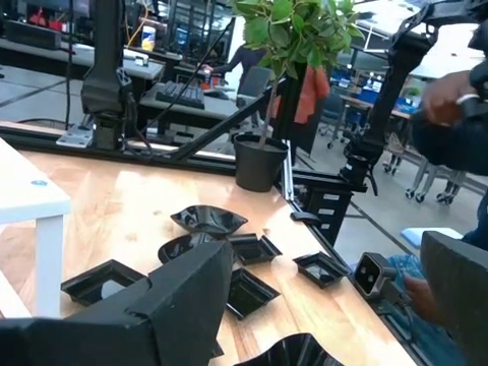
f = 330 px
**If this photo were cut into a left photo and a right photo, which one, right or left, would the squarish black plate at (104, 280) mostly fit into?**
Left.

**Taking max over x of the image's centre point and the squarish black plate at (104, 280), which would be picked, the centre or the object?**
The centre.

